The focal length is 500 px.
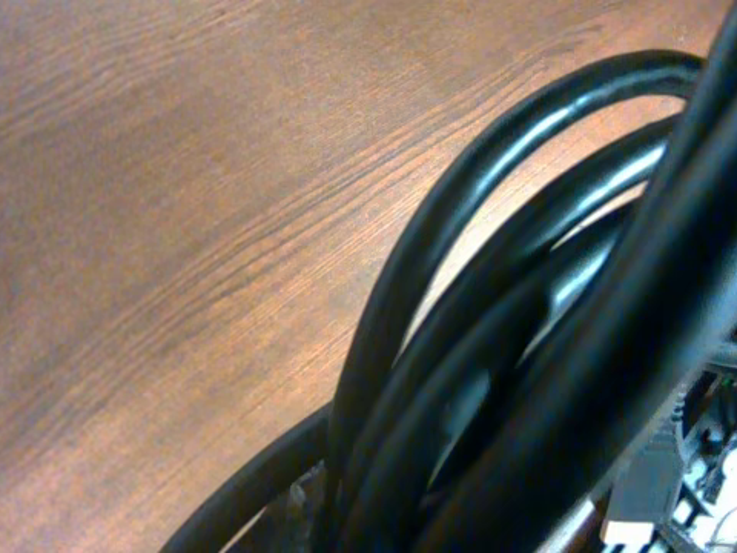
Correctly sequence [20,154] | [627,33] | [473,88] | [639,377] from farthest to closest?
[627,33], [473,88], [20,154], [639,377]

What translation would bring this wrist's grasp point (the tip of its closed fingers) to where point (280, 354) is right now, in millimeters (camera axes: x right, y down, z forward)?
(-63, 21, 257)

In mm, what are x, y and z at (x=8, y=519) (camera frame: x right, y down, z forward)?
(-208, 140, 289)

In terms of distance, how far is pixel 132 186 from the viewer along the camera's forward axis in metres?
0.345

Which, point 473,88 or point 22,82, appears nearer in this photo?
point 22,82

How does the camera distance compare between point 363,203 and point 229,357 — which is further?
point 363,203

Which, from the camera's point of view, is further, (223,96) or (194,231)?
(223,96)

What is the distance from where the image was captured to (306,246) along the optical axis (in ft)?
1.224

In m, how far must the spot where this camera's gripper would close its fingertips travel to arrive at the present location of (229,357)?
0.266

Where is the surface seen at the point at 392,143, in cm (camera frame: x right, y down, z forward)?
(2.0, -11.0, 41.2)

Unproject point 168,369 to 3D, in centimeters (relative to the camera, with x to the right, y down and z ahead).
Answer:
(-13.2, 6.1, 33.0)

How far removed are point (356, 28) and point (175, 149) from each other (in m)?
0.187

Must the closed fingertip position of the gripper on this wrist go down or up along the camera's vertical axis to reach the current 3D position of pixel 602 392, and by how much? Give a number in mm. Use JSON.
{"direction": "up", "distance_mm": 22}

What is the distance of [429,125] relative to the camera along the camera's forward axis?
42.6 cm

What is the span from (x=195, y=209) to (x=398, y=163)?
163mm

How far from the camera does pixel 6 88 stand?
0.334 meters

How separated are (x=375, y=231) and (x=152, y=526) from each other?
250 millimetres

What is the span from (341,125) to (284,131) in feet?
0.153

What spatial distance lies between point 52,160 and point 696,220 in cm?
38.2

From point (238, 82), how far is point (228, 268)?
14.5 centimetres

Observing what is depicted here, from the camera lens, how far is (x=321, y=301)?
36.8cm

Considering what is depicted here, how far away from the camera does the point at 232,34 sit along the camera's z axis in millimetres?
389

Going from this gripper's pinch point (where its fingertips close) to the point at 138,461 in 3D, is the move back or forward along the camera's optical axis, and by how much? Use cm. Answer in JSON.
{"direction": "forward", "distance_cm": 21.9}

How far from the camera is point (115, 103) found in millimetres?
353

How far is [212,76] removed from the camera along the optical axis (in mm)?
377

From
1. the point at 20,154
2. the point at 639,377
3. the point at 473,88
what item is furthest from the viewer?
the point at 473,88

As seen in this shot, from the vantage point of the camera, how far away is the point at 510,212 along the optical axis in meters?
0.434
